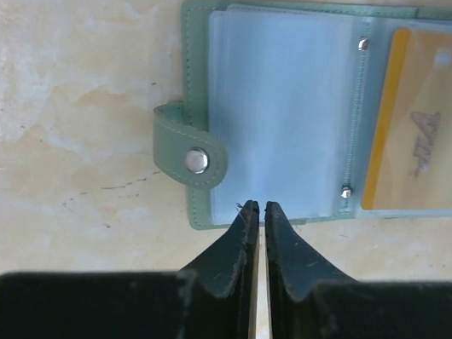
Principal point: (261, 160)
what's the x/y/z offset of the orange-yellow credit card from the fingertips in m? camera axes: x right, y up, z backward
(0.085, 0.065, -0.022)
